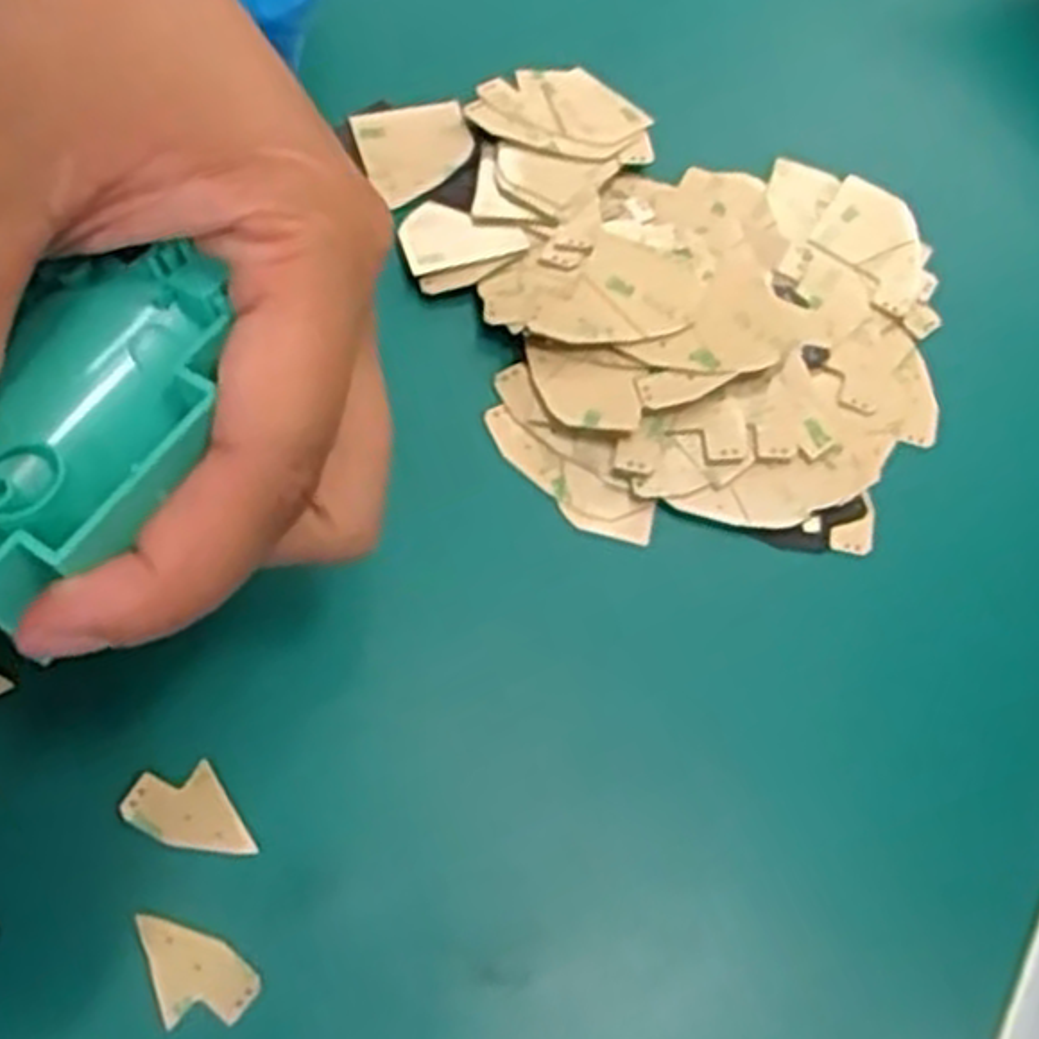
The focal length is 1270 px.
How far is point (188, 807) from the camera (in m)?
0.25
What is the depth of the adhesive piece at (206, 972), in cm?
24.2
